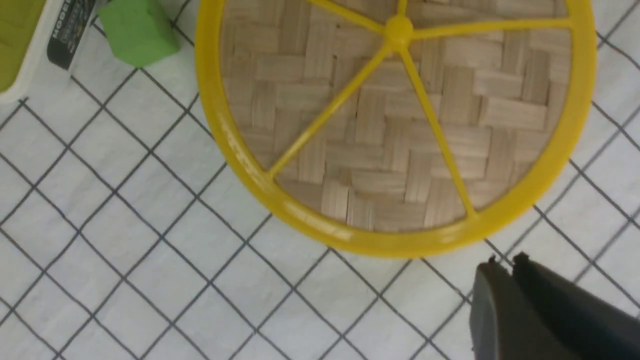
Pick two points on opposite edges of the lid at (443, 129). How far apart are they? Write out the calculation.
True size ≈ 20.9 cm
Endpoints: (211, 129), (582, 129)
Size in the image = 582 − 211 = 371 px
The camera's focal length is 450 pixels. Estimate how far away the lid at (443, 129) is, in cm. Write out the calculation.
Distance from the camera = focal length × true size ÷ size in the image = 450 × 20.9 ÷ 371 = 25.4 cm
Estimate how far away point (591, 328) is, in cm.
9.3
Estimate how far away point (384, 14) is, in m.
0.255
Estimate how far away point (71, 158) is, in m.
0.341
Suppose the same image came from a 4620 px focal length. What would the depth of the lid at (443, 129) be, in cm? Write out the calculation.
Distance from the camera = focal length × true size ÷ size in the image = 4620 × 20.9 ÷ 371 = 260.3 cm
